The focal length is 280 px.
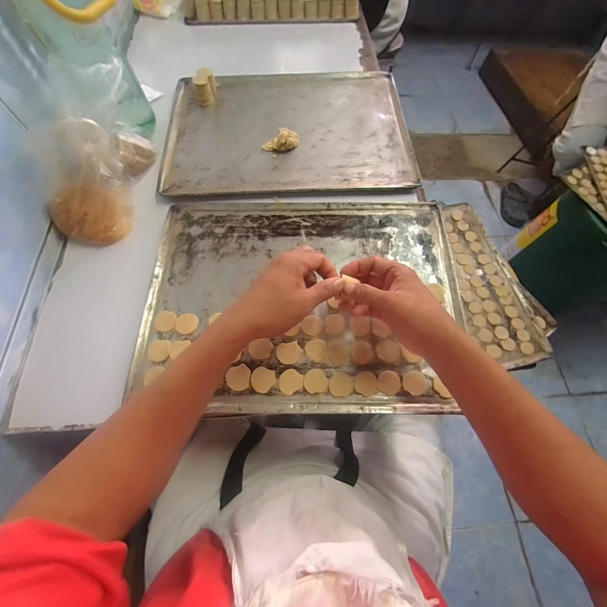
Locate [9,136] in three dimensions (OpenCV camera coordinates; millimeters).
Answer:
(-404, -230, 382)

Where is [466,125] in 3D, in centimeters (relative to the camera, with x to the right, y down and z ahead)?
(119.4, -130.7, 203.0)

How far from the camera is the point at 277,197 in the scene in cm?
47.7

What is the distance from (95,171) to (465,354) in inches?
21.84

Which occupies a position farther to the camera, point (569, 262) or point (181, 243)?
point (569, 262)

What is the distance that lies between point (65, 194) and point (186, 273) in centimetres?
22.1

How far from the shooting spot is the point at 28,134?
0.40 m

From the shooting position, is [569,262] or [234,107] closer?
[234,107]

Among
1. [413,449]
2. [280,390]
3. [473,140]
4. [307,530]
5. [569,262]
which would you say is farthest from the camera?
[473,140]

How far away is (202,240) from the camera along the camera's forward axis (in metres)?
0.45

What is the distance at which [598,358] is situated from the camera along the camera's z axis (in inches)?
48.63

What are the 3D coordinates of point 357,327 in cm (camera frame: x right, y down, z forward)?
(7.6, 3.4, 39.5)

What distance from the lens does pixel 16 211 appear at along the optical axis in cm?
38.8

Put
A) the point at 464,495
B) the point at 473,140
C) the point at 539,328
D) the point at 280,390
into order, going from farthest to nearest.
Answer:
the point at 473,140 > the point at 464,495 > the point at 539,328 > the point at 280,390

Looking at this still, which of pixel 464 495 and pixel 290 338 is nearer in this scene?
pixel 290 338

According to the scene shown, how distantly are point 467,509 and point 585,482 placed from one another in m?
1.06

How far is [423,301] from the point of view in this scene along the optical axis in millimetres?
290

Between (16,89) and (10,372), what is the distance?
395 mm

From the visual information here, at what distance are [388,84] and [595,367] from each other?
1478mm

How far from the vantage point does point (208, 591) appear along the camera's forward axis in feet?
0.72

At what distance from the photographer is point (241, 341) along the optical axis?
0.938ft

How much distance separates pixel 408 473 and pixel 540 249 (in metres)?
1.38

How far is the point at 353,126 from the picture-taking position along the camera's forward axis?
1.814 feet
